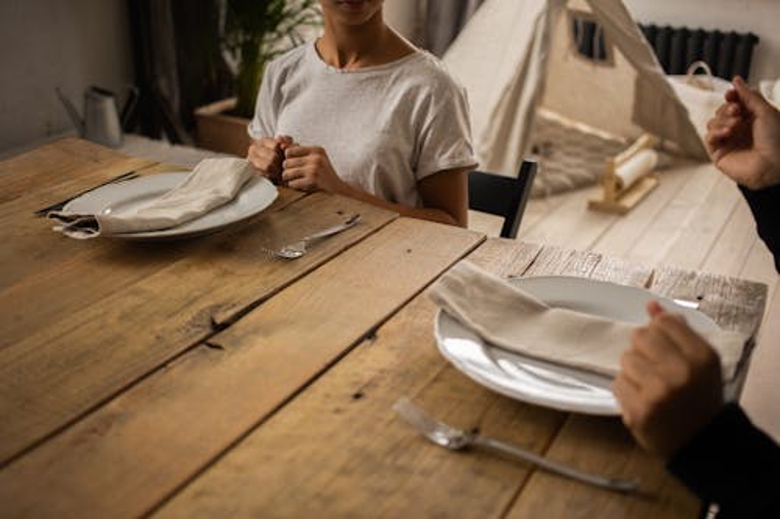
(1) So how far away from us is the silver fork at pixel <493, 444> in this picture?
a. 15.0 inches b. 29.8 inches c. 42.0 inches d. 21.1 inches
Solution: c.
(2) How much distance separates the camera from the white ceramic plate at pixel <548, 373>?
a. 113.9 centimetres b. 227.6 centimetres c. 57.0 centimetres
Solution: a.
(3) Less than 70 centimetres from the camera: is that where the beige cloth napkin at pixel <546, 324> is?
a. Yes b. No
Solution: b.
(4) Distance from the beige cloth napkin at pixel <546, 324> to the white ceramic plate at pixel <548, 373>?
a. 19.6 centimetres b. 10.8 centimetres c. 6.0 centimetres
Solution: c.
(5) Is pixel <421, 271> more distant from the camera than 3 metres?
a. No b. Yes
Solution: a.
